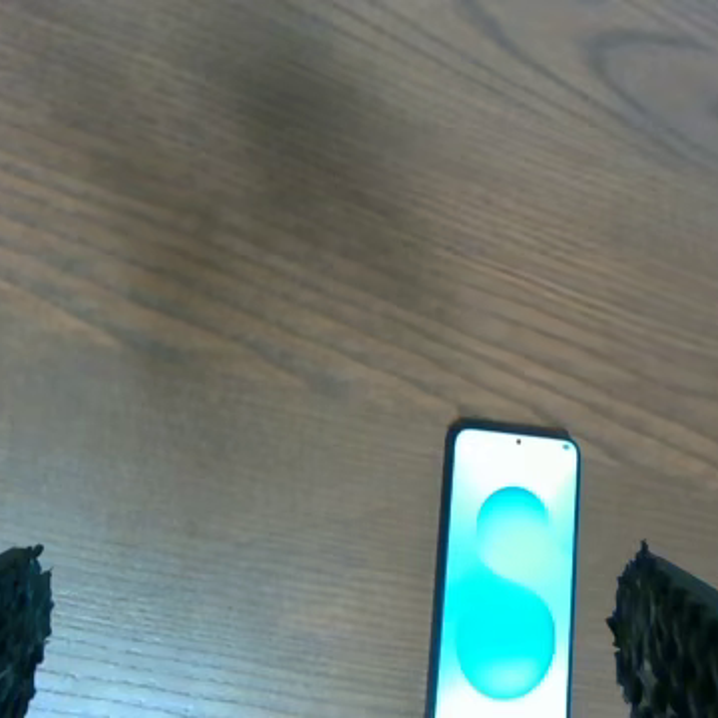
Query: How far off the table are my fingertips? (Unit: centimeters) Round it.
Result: The tool tip's height over the table is 20 centimetres.
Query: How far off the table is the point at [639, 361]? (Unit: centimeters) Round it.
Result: Measured up from the table, the point at [639, 361] is at 0 centimetres.
